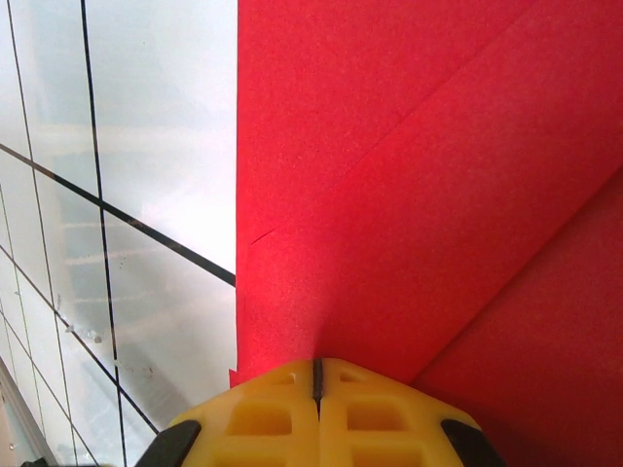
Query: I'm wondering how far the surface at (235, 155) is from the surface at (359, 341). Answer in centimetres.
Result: around 6 centimetres
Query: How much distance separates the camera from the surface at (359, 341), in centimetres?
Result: around 8 centimetres
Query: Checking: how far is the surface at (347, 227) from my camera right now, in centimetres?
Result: around 8 centimetres
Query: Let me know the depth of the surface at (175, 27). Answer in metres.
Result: around 0.11 metres
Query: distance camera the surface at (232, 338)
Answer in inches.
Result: around 5 inches
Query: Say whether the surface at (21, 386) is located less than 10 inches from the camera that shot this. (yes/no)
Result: no
